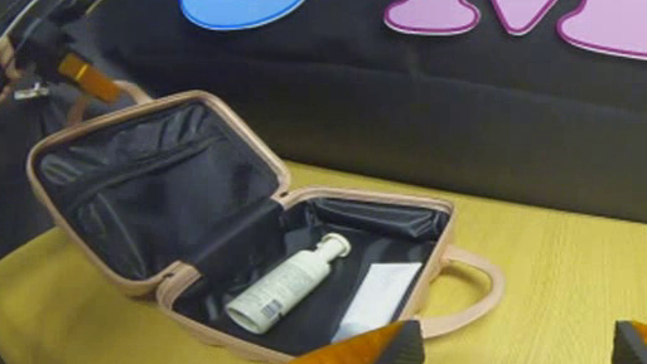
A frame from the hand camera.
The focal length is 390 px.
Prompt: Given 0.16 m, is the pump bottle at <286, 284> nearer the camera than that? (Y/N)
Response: N

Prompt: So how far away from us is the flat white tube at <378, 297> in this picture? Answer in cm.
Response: approx. 35.3 cm

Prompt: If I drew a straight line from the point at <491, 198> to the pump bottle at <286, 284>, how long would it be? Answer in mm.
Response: approx. 357 mm

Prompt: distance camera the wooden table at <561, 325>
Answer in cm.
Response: approx. 29.7 cm

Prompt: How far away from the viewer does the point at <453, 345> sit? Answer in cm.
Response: approx. 30.8 cm

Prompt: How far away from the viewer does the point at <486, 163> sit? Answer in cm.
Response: approx. 51.1 cm

